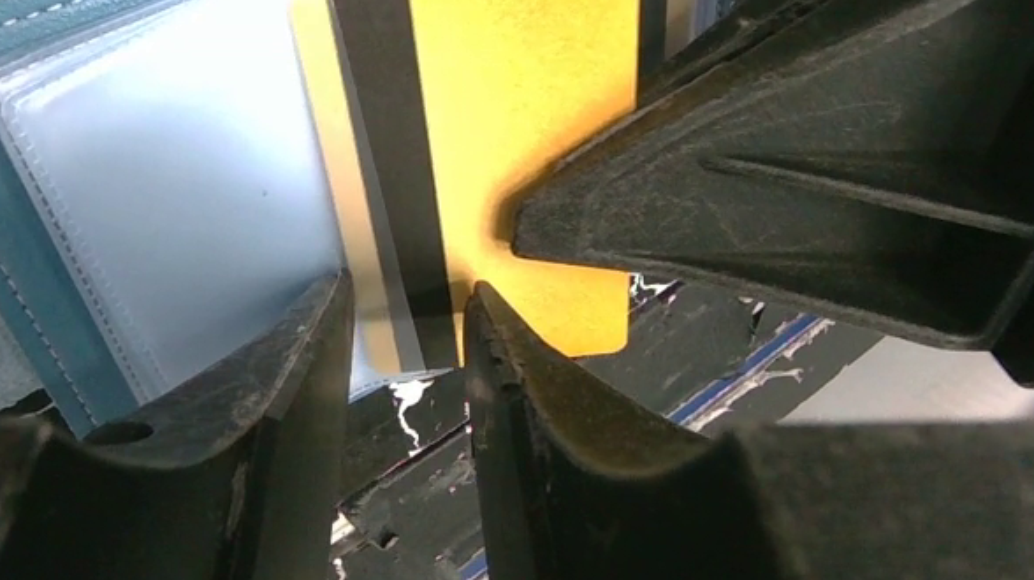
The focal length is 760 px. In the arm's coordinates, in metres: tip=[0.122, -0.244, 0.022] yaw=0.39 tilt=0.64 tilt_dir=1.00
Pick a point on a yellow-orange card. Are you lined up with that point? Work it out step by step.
Yellow-orange card: pixel (472, 60)
Going straight down, the gripper lands at: (401, 291)
Error right in the image ≈ 0.012 m
Error up in the image ≈ 0.047 m
Image right, in the arm's axes = (cos(yaw), sin(yaw)) = (cos(0.39), sin(0.39)) = (0.925, 0.380)
Image up, in the arm's axes = (-sin(yaw), cos(yaw)) = (-0.380, 0.925)
Move = error right × image right + error up × image up = 0.012 × (0.925, 0.380) + 0.047 × (-0.380, 0.925) = (-0.007, 0.048) m
Goal = tip + move = (0.122, -0.244) + (-0.007, 0.048) = (0.115, -0.196) m
Distance to move = √((-0.007)² + 0.048²) = 0.049 m
Lined up (within 0.02 m)? 0.049 ≥ 0.02, so no
